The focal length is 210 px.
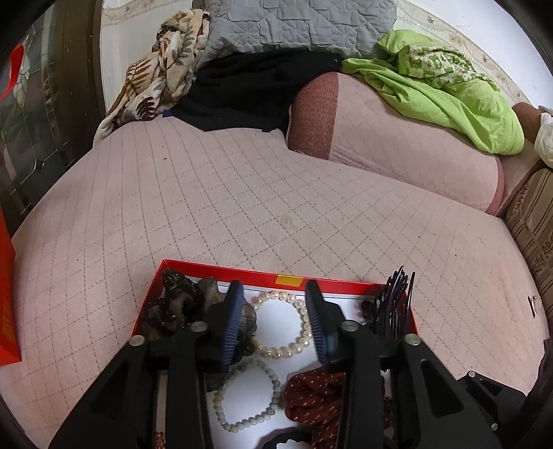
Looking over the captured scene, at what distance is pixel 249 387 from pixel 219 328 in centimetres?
10.8

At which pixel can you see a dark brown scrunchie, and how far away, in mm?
(176, 307), 129 mm

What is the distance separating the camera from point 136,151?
36.9 cm

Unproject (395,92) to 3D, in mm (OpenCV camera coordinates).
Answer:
(276, -319, 354)

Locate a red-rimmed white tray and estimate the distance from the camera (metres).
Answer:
[221, 272], 0.193 metres

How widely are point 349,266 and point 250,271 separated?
0.424 ft

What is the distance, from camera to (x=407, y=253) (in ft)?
0.91

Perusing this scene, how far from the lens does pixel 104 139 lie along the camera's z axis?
0.42 metres

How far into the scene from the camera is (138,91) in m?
0.41

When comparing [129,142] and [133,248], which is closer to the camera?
[133,248]

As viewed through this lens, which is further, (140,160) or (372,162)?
(372,162)

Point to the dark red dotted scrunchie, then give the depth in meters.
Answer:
(318, 400), 0.113 meters

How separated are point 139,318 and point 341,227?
0.27m

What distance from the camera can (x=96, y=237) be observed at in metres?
0.22

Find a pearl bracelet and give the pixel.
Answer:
(280, 345)

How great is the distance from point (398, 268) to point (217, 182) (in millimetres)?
302

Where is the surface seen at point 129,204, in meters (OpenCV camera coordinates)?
(-0.225, -0.041, 0.270)

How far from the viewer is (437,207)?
1.275 ft

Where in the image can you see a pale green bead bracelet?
(241, 414)

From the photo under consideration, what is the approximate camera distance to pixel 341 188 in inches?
14.51

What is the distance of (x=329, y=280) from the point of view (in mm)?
197

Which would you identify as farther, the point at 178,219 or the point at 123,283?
the point at 178,219
